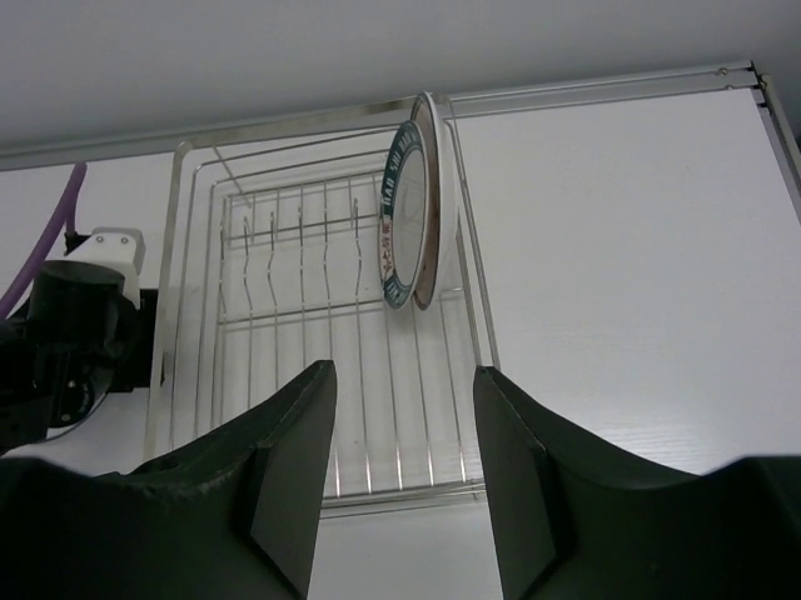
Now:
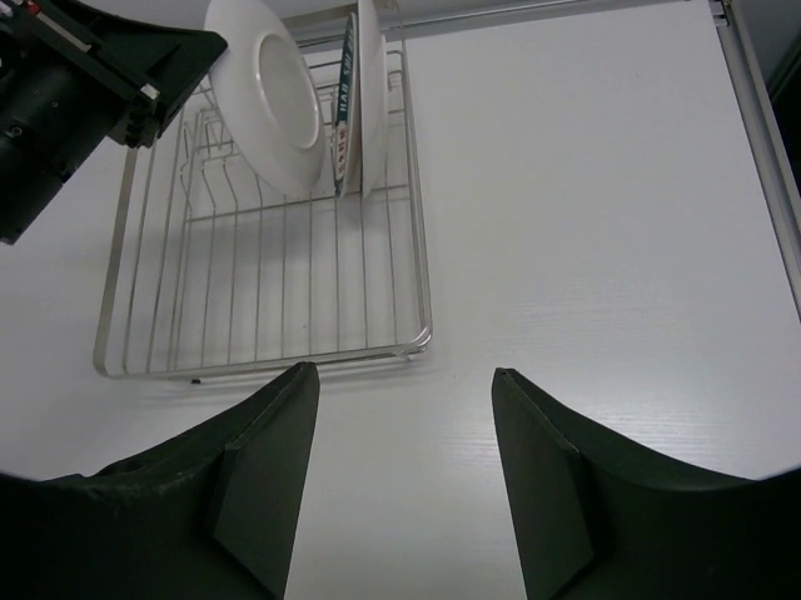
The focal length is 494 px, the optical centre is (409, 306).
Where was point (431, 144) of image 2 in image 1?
[480, 238]
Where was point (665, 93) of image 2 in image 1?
[718, 187]
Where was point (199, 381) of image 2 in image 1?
hidden
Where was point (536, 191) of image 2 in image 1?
[595, 293]
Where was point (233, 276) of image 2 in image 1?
[277, 384]
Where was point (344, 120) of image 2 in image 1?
[389, 215]
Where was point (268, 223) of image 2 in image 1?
[311, 323]
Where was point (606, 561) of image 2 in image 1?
on the gripper
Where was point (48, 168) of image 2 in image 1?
moved
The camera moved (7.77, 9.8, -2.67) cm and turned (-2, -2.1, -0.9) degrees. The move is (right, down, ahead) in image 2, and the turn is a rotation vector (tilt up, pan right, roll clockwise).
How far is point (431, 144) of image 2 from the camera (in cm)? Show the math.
Same point in image 1: (480, 238)
Lens distortion: small
With the camera's turn undone = (480, 238) rotated by (2, 2.1, 0.9) degrees = (500, 221)
Parallax in y = 221 - 144 = 77 px
Pixels from centre = 221 - 306 = -85 px
Depth = (focal length · move down - pixels from centre · move ahead) / parallax = (494 · 9.8 - (-85) · (-2.67)) / 77 = (4841.2 - 226.95) / 77 = 4614.25 / 77 = 59.9 cm
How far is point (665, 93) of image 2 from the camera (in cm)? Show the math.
Same point in image 1: (718, 187)
Lens distortion: small
With the camera's turn undone = (718, 187) rotated by (2, 2.1, 0.9) degrees = (749, 171)
Parallax in x = 749 - 665 = 84 px
Pixels from centre = 749 - 409 = 340 px
Depth = (focal length · move right - pixels from centre · move ahead) / parallax = (494 · 7.77 - 340 · (-2.67)) / 84 = (3838.38 - (-907.8)) / 84 = 4746.18 / 84 = 56.5 cm
